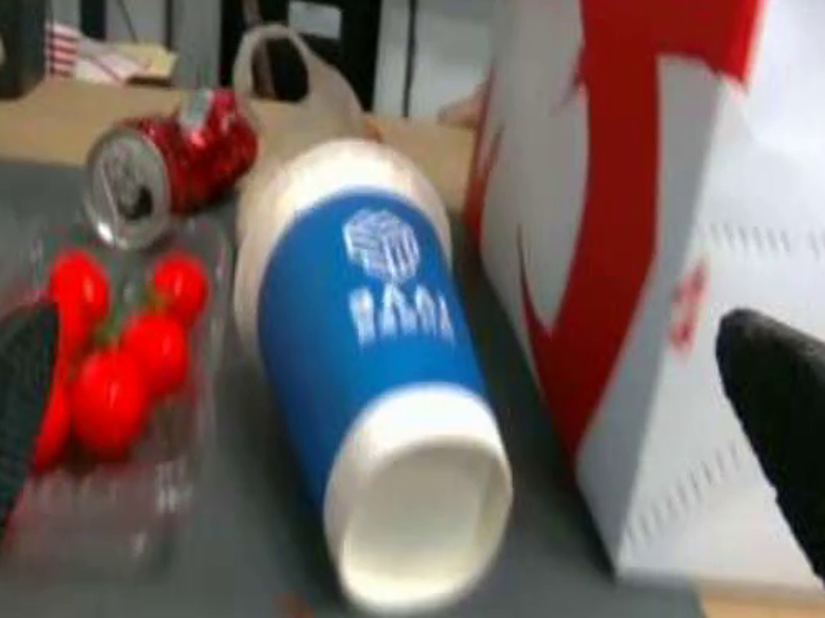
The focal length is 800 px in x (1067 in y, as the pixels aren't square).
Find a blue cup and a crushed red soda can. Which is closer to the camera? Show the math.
Blue cup: at (349, 311), depth ~ 26.2 cm
Crushed red soda can: at (157, 167), depth ~ 45.6 cm
Comparison: 26.2 < 45.6
Closer to the camera: blue cup
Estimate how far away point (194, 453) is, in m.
0.251
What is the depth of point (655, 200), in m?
0.254
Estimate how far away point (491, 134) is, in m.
0.423
